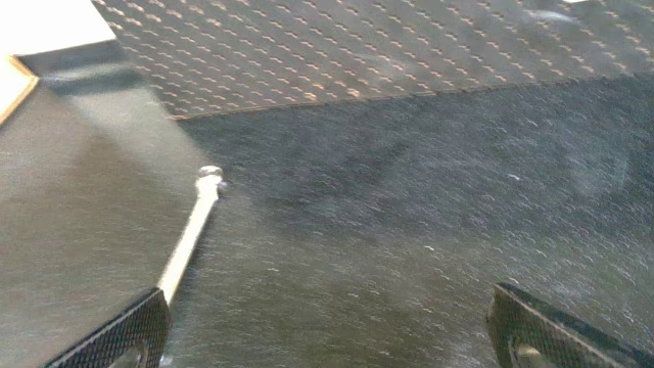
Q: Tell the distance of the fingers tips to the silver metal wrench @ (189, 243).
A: 10.6 inches
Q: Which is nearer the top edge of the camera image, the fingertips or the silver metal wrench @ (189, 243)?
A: the silver metal wrench @ (189, 243)
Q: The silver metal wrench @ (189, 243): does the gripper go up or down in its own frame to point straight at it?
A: down
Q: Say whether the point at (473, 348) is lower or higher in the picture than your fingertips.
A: lower
